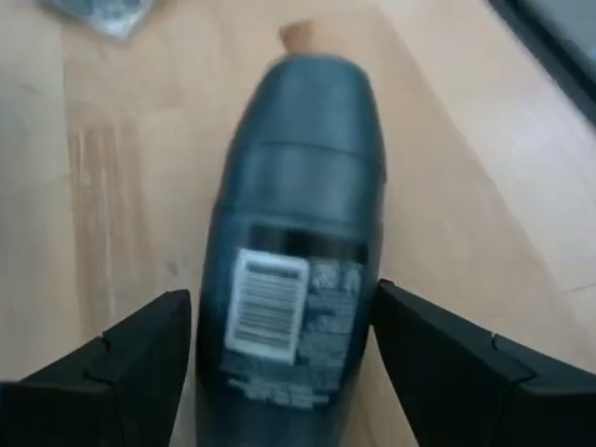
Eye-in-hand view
In the plane at right angles to the fingers, the tool must move to align with the dark grey bottle at <308, 186> by 0.5 centimeters right and 3.3 centimeters up.
Seen from the camera, the dark grey bottle at <308, 186> lies at a depth of 9.3 centimeters.
